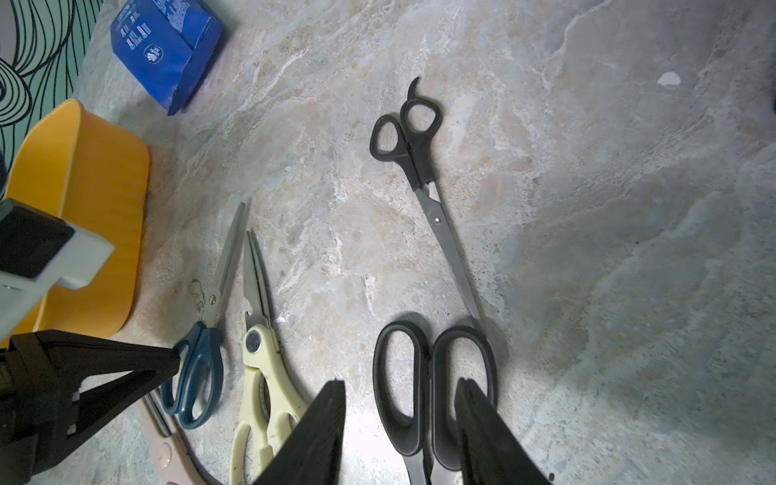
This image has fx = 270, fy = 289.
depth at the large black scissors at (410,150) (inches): 7
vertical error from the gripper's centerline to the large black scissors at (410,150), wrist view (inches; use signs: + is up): 2
